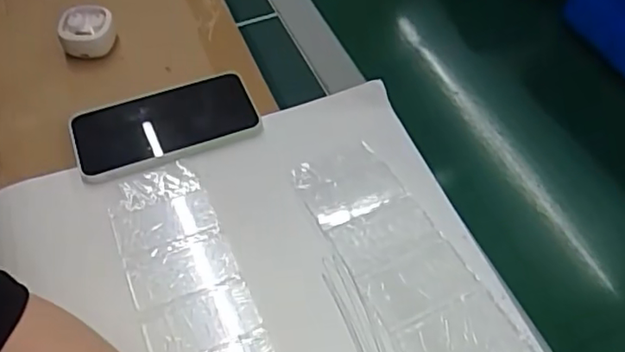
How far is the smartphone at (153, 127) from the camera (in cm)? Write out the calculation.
Opposite edges: (74, 152), (252, 101)
Physical size across the view ≈ 15.8 cm
Size in the image = √((252 − 74)² + (152 − 101)²) = 185 px
Focal length ≈ 590 px
Distance from the camera = focal length × physical size ÷ size in the image = 590 × 15.8 ÷ 185 = 50.4 cm
